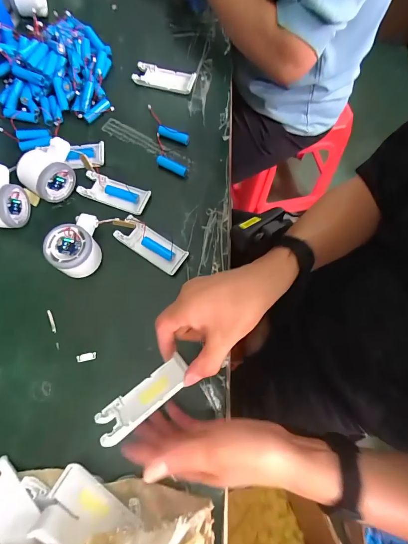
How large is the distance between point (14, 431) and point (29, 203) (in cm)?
30.8

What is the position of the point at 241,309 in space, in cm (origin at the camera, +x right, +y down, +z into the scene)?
(3.7, 3.7, 29.3)

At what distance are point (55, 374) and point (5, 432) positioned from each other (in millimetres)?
81

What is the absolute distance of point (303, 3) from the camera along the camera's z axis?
0.415 meters

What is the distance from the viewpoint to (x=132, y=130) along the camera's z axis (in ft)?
1.617

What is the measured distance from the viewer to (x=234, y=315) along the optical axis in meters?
0.291

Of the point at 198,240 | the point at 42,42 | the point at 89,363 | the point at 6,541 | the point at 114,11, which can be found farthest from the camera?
the point at 114,11

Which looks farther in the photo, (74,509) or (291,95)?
(291,95)

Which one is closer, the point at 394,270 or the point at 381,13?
the point at 394,270

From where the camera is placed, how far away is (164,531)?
25.7cm

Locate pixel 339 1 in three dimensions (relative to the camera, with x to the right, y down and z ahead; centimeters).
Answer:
(19.0, -38.0, 42.3)

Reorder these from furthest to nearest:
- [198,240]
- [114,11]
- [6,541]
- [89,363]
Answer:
[114,11] > [198,240] > [89,363] > [6,541]

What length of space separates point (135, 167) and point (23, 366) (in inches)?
12.51

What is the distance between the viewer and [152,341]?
410 millimetres

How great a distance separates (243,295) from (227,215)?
0.182 meters

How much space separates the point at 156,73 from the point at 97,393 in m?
0.526

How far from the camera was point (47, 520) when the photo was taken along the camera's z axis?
0.303 metres

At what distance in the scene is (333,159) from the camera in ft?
3.440

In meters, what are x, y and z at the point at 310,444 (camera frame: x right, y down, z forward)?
(0.101, 0.164, 0.285)

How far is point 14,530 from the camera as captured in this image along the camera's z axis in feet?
0.970

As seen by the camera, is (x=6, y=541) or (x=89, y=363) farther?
(x=89, y=363)

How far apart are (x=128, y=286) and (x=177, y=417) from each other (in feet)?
0.587

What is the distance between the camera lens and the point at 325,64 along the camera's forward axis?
0.576m
